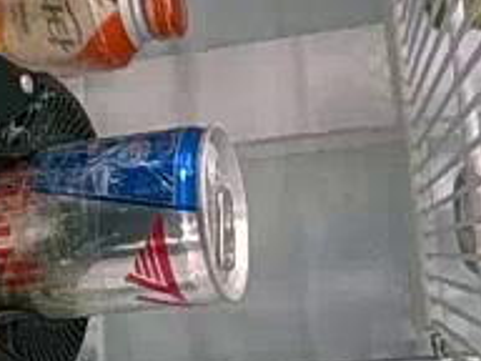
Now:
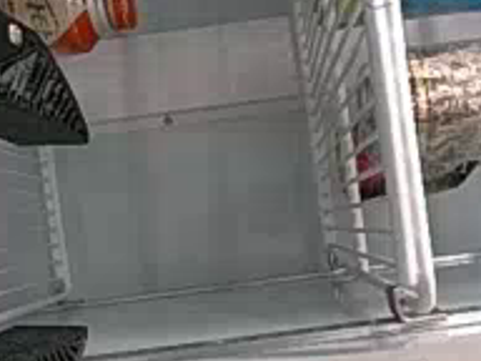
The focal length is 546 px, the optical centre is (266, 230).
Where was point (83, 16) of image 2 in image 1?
[114, 20]
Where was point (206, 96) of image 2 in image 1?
[276, 125]
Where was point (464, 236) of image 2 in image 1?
out of view
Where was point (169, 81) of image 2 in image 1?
[230, 106]
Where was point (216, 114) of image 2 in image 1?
[288, 147]
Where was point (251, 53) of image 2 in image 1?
[334, 71]
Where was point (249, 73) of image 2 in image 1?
[330, 96]
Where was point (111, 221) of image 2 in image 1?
hidden
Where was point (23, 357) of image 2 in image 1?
on the gripper
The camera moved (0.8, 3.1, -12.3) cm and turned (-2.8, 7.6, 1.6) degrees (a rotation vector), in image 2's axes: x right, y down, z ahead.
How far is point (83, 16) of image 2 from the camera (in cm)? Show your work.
Same point in image 1: (114, 20)
Lens distortion: small
Corrected for the turn = (114, 20) rotated by (2.8, -7.6, -1.6) degrees = (22, -17)
Parallax in x = 22 − 83 = -61 px
Pixels from centre = 22 − 266 = -244 px
Depth = (focal length × move right − pixels from centre × move ahead) ÷ parallax = (546 × 0.8 − (-244) × (-12.3)) ÷ (-61) = (436.8 − 3001.2) ÷ (-61) = -2564.4 ÷ (-61) = 42.0 cm
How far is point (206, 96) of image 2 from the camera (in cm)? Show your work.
Same point in image 1: (276, 125)
Lens distortion: small
Corrected for the turn = (276, 125) rotated by (2.8, -7.6, -1.6) degrees = (200, 97)
Parallax in x = 200 − 206 = -6 px, too small to triangulate
Depth by eye ≈ 57.3 cm
